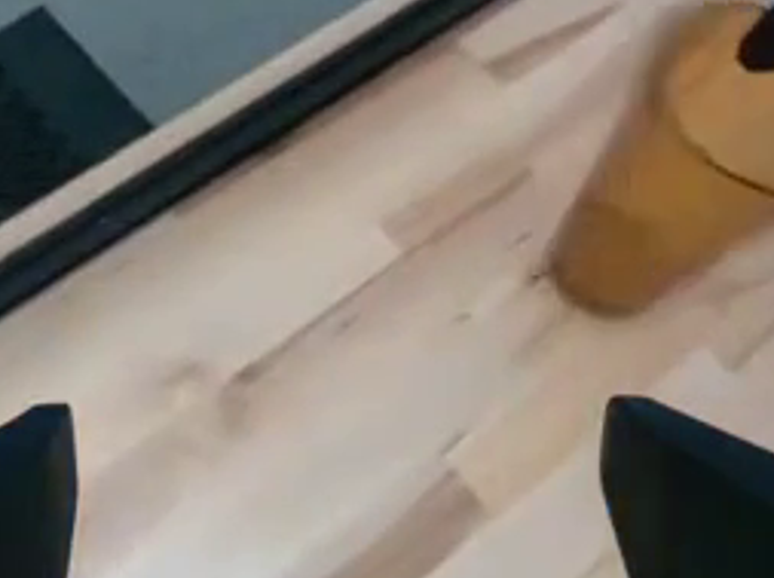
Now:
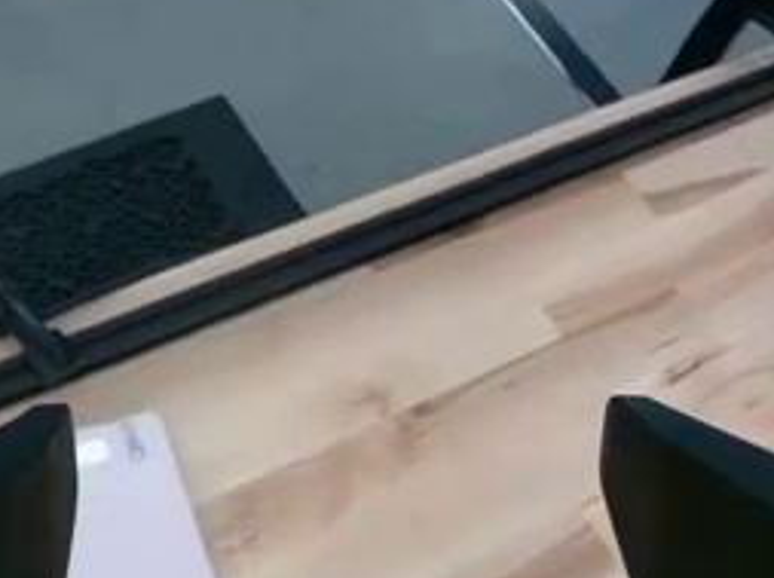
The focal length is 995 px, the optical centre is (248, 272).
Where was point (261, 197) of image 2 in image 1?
[99, 116]
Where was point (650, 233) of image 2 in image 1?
[495, 108]
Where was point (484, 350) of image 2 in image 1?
[315, 287]
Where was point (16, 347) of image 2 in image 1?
out of view
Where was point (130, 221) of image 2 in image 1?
out of view
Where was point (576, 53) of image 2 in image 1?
out of view
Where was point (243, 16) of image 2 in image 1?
out of view
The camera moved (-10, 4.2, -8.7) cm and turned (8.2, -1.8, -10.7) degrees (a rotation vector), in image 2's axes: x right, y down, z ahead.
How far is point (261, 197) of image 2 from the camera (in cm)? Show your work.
Same point in image 1: (99, 116)
Lens distortion: small
Corrected for the turn = (99, 116) rotated by (-8.2, 1.8, 10.7) degrees = (150, 238)
Disparity in x = 150 - 261 = -111 px
Pixels from centre = 150 - 248 = -98 px
Depth = (focal length * move right - pixels from centre * move ahead) / disparity = (995 * (-10) - (-98) * (-8.7)) / (-111) = (-9950 - 852.6) / (-111) = -10802.6 / (-111) = 97.3 cm
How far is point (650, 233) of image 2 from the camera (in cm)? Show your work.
Same point in image 1: (495, 108)
Lens distortion: small
Corrected for the turn = (495, 108) rotated by (-8.2, 1.8, 10.7) degrees = (539, 302)
Disparity in x = 539 - 650 = -111 px
Pixels from centre = 539 - 248 = 291 px
Depth = (focal length * move right - pixels from centre * move ahead) / disparity = (995 * (-10) - 291 * (-8.7)) / (-111) = (-9950 - (-2531.7)) / (-111) = -7418.3 / (-111) = 66.8 cm
